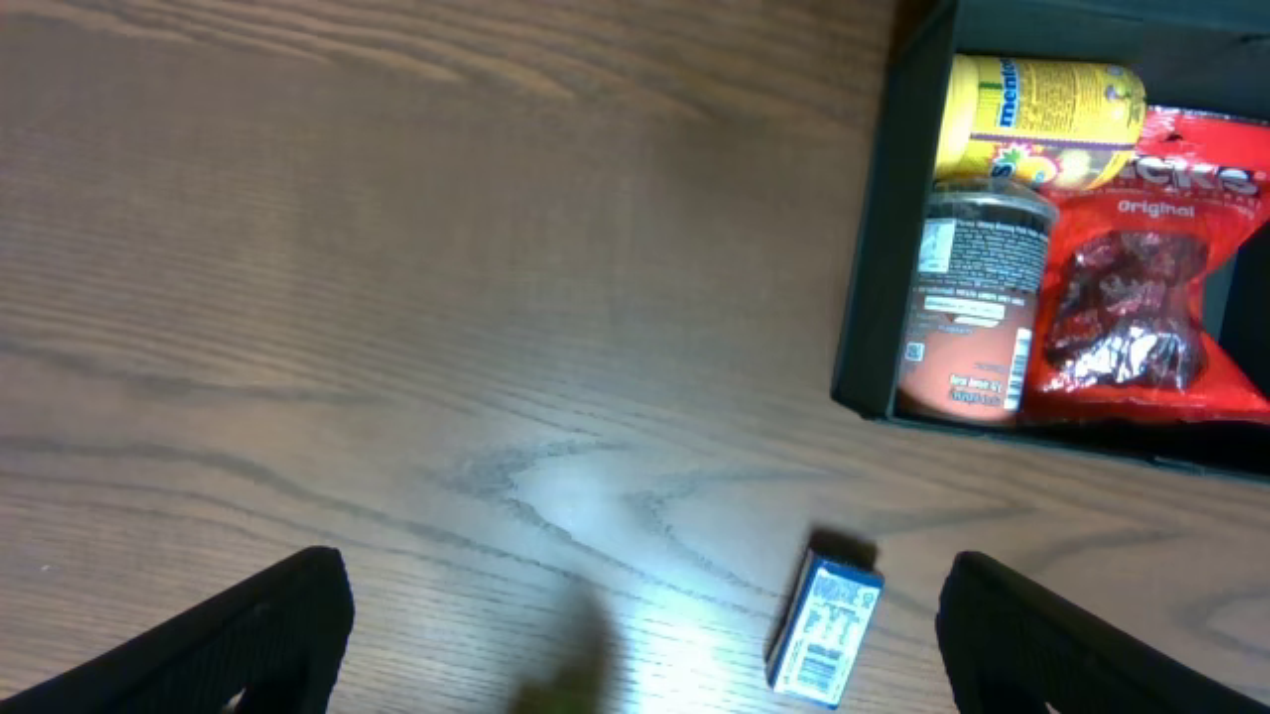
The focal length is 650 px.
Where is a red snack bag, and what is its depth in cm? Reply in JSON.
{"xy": [1126, 363], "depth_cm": 29.7}
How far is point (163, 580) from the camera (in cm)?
38.1
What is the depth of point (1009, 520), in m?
0.352
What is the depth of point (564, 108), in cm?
35.0
